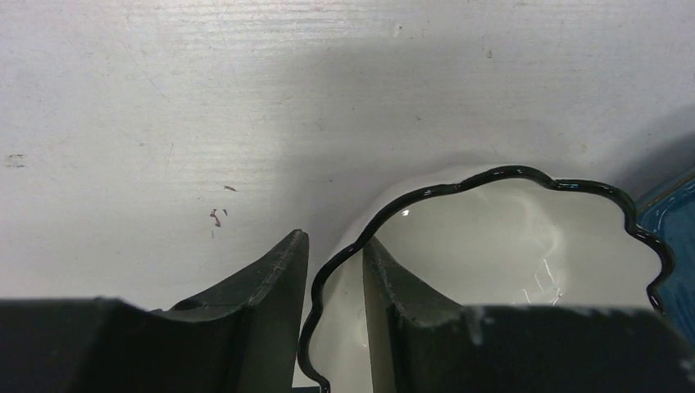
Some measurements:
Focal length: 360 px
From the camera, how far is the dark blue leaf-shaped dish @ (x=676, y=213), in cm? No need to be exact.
13
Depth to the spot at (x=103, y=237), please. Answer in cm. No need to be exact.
16
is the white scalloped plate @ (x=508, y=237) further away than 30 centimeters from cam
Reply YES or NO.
NO.
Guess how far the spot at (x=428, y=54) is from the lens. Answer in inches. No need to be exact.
5
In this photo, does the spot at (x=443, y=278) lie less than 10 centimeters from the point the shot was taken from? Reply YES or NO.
NO.
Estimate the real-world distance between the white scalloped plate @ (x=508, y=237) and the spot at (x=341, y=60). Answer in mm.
109
